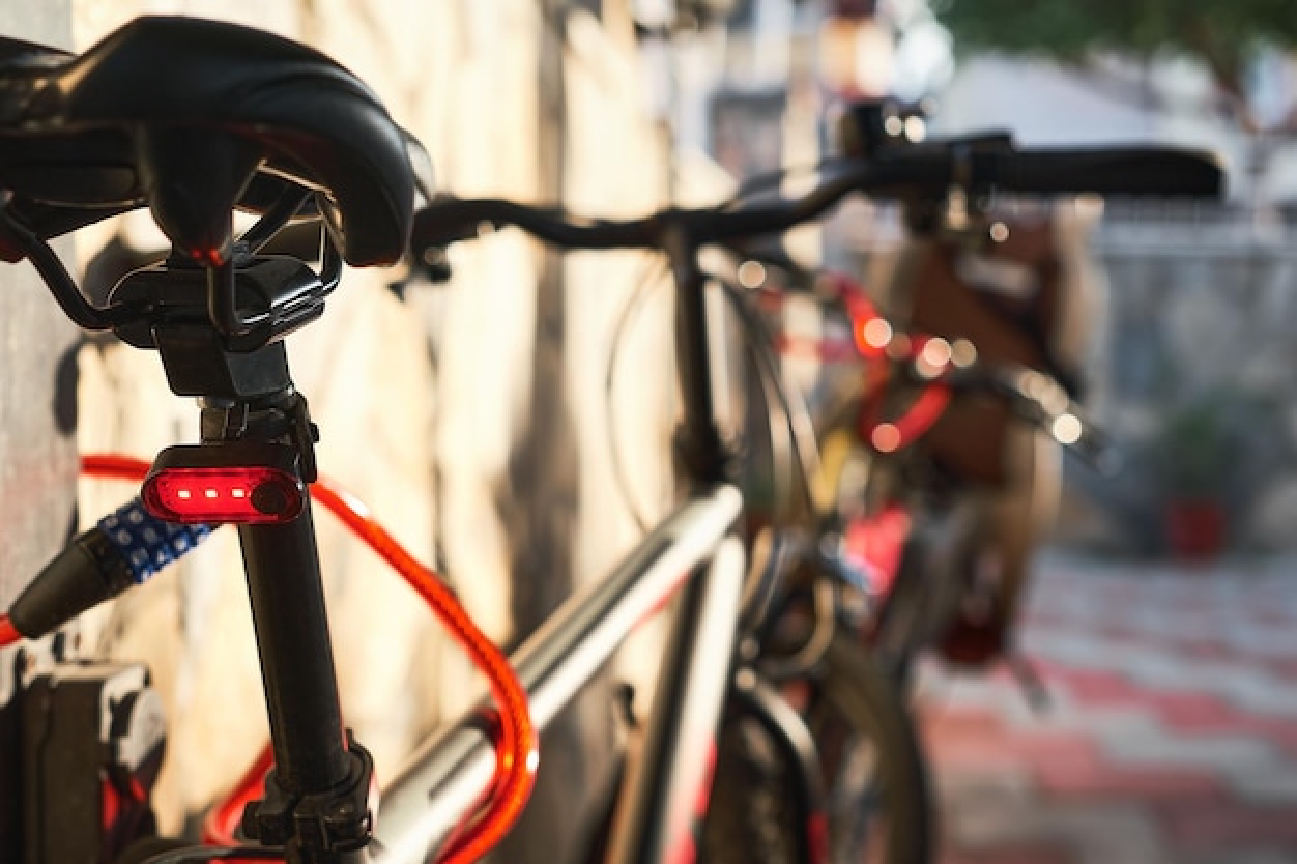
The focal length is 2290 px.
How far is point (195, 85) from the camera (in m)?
0.811
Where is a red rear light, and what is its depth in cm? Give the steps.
Pixel: (224, 485)
Opposite edges: (143, 485), (305, 485)
Size in pixels = 305 - 143 = 162 px
Real size ≈ 6.5 cm
Depth = focal length * real size / size in pixels = 2290 * 6.5 / 162 = 91.9 cm
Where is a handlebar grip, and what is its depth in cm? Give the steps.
Pixel: (1101, 170)
Opposite edges: (970, 168), (1223, 173)
Size in pixels = sqrt((1223 - 970)^2 + (173 - 168)^2) = 253 px
Real size ≈ 14.0 cm
Depth = focal length * real size / size in pixels = 2290 * 14.0 / 253 = 126.7 cm
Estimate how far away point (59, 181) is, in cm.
85.1
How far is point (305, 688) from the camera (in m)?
0.967
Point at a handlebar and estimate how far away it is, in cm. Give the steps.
Pixel: (846, 181)
Opposite edges: (411, 237), (1213, 156)
Size in pixels = sqrt((1213 - 411)^2 + (237 - 156)^2) = 806 px
Real size ≈ 46.7 cm
Depth = focal length * real size / size in pixels = 2290 * 46.7 / 806 = 132.7 cm
